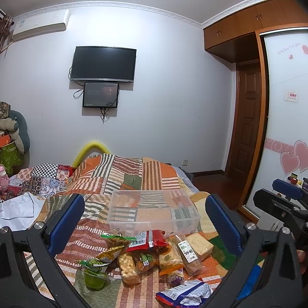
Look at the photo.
Input: What distance separates the bed at pixel column 107, row 180 from the camera?
Output: 72 cm
Input: Check whether the distance from the camera to the snack packets at pixel column 152, row 256 exceeds 50 cm. (yes/no)
Output: no
Input: Between the point at column 146, row 233 and the point at column 32, row 191, how much farther out is the latter?
Output: 41 cm
Input: Of the two, the point at column 194, row 46 and the point at column 134, row 205, which one is farther back?
Output: the point at column 194, row 46
Input: Please report the distance between the lens and the point at column 248, row 187.
Output: 126 cm
Input: What's the camera's distance to the point at column 29, row 112?
Output: 120 cm
Input: The point at column 169, row 49 — depth?
Output: 158 cm
